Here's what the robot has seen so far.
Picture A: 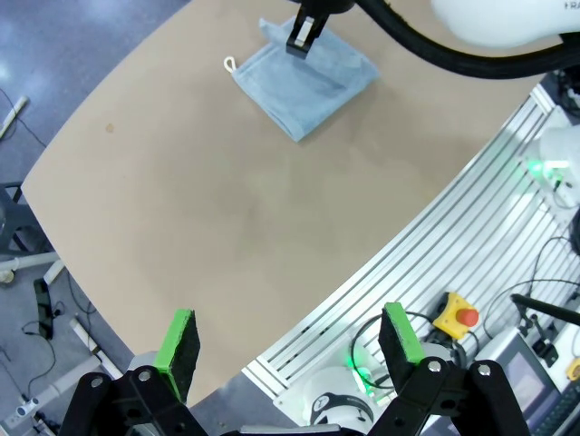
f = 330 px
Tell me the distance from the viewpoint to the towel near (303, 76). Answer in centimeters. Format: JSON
{"value_cm": 53.3}
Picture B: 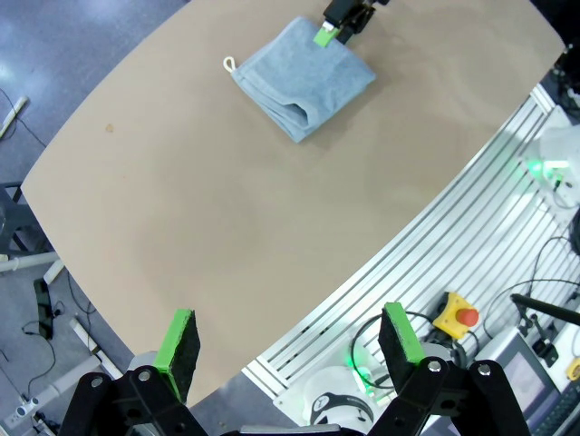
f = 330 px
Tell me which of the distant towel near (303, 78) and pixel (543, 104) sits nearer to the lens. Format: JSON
{"value": "distant towel near (303, 78)"}
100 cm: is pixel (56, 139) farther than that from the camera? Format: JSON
{"value": false}
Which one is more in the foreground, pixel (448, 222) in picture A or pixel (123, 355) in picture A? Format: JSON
{"value": "pixel (448, 222) in picture A"}
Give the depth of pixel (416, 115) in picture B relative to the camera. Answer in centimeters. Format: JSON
{"value_cm": 53.0}
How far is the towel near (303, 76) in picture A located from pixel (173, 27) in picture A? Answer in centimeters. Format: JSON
{"value_cm": 28.4}
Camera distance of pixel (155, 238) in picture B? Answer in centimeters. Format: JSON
{"value_cm": 54.7}
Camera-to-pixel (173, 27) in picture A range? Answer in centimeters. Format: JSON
{"value_cm": 53.9}
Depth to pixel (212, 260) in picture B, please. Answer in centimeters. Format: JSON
{"value_cm": 54.5}
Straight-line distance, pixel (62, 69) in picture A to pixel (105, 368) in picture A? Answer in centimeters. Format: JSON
{"value_cm": 167.5}
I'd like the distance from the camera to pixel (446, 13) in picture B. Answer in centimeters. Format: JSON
{"value_cm": 52.2}
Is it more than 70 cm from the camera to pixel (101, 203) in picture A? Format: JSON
{"value": false}
